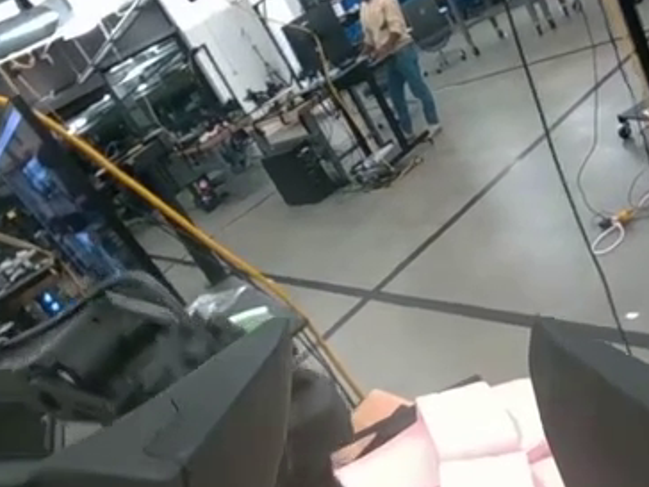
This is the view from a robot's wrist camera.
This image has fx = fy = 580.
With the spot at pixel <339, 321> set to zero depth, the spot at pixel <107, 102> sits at 219 centimetres.
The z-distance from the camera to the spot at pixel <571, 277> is 245 centimetres.
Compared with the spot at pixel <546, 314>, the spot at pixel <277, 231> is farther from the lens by 305 centimetres.
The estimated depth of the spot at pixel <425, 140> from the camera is 517 centimetres.
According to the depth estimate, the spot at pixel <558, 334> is 9 centimetres from the camera.
